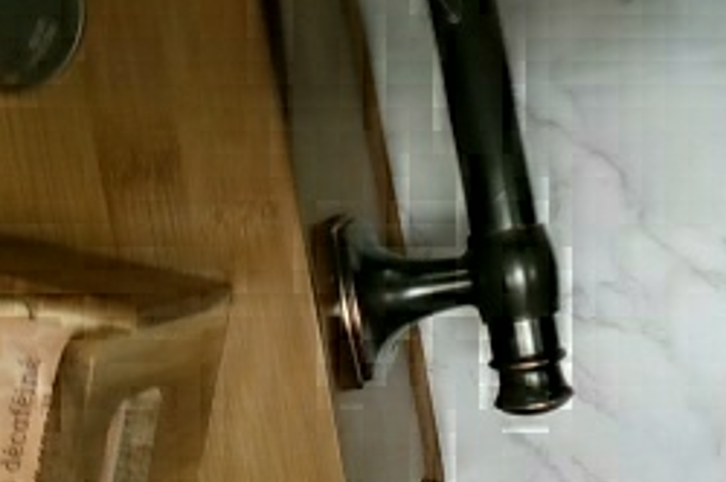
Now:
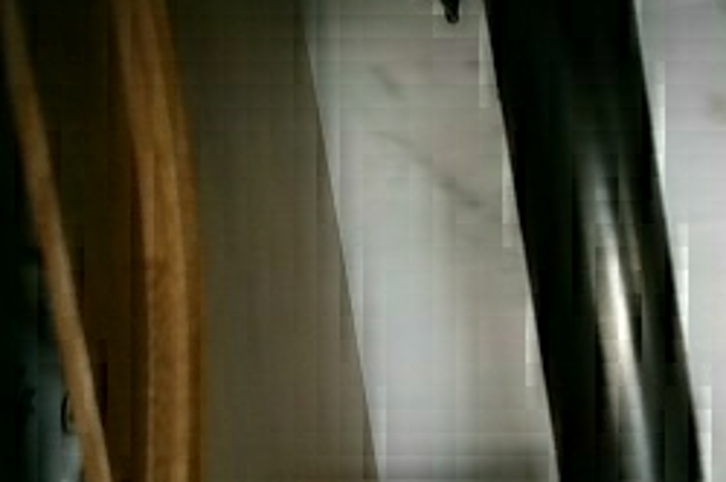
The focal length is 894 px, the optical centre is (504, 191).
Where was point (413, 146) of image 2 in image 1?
hidden
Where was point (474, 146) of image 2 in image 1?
hidden
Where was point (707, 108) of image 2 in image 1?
out of view
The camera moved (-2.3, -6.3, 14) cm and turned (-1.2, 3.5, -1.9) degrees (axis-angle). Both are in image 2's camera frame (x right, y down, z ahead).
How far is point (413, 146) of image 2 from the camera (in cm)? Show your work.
Match in image 1: hidden, so can't triangulate
Estimated depth ≈ 20.7 cm
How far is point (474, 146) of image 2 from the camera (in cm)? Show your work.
Match in image 1: hidden, so can't triangulate
Estimated depth ≈ 20.7 cm
